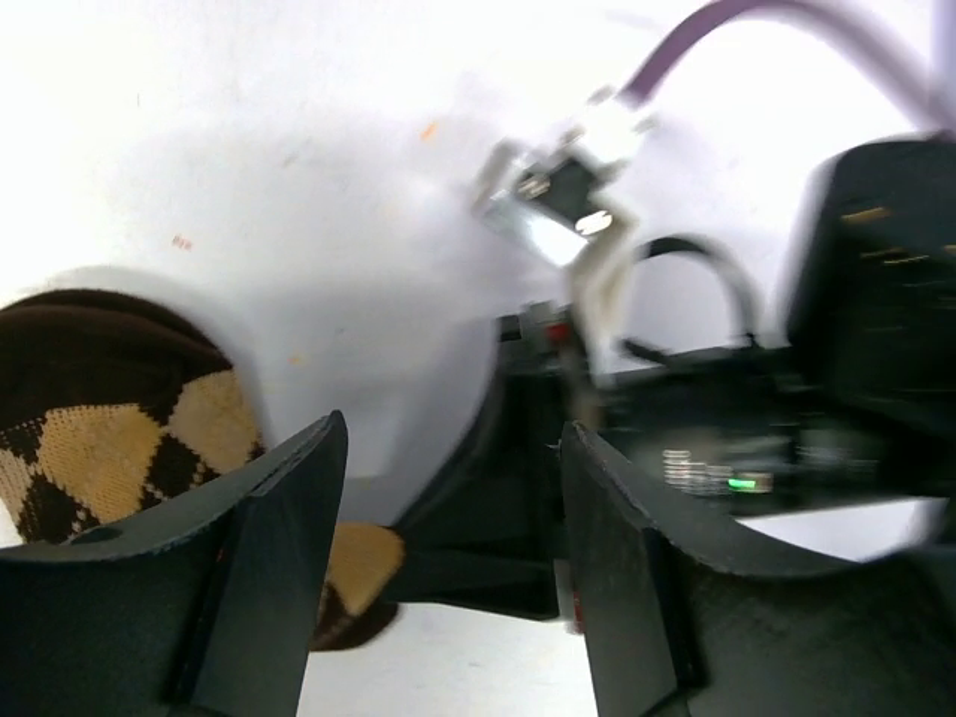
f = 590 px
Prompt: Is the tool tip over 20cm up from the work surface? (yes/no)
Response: No.

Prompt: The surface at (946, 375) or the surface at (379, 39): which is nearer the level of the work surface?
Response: The surface at (379, 39).

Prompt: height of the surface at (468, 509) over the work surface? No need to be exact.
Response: Roughly 5cm.

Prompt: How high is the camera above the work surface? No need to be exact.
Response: Roughly 22cm.

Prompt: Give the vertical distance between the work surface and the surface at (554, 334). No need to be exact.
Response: Roughly 8cm.

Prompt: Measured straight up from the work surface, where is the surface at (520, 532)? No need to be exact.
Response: Roughly 6cm.

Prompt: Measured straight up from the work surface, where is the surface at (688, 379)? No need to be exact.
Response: Roughly 10cm.

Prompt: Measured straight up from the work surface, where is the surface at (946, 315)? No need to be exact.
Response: Roughly 17cm.

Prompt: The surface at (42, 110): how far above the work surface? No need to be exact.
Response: Roughly 0cm.

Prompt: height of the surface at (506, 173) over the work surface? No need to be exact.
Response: Roughly 9cm.

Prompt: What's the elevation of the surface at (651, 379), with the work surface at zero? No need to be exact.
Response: Roughly 9cm.

